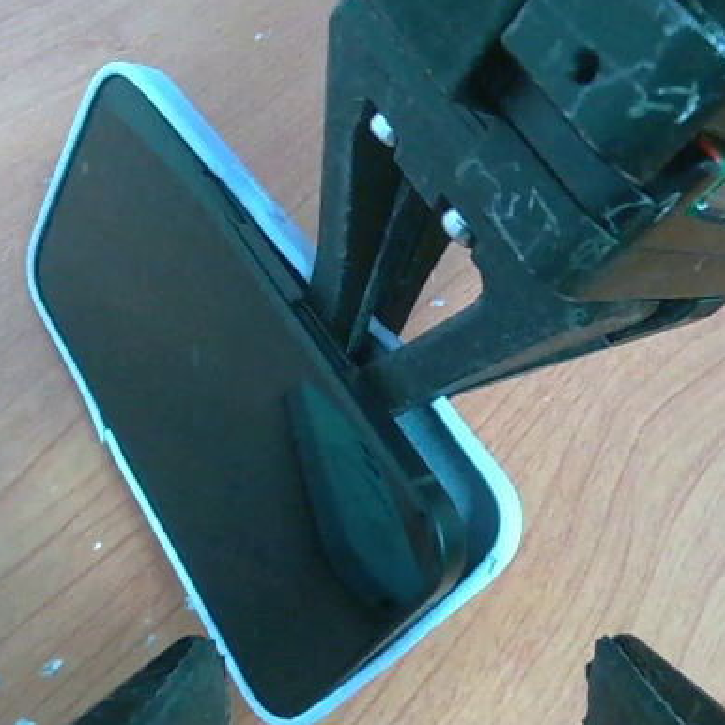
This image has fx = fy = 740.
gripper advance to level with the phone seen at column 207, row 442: 73 mm
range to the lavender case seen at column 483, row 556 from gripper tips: 40 mm
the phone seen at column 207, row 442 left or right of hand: left
